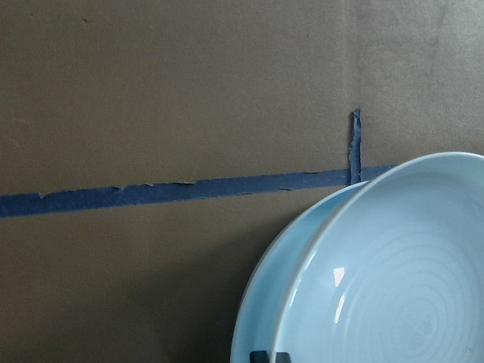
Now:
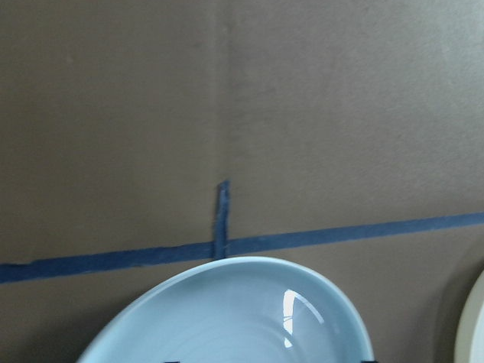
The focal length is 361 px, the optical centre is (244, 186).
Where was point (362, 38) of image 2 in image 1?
out of view
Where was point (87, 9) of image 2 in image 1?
out of view
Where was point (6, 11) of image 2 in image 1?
out of view
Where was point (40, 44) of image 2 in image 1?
out of view
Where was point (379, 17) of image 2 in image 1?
out of view
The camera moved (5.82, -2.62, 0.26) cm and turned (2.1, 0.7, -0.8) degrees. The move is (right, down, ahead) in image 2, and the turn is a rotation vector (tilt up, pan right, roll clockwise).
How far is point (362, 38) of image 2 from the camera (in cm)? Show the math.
In image 1: out of view, so can't triangulate
Depth by eye ≈ 23.7 cm
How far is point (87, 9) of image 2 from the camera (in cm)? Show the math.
In image 1: out of view, so can't triangulate
Depth by eye ≈ 17.8 cm
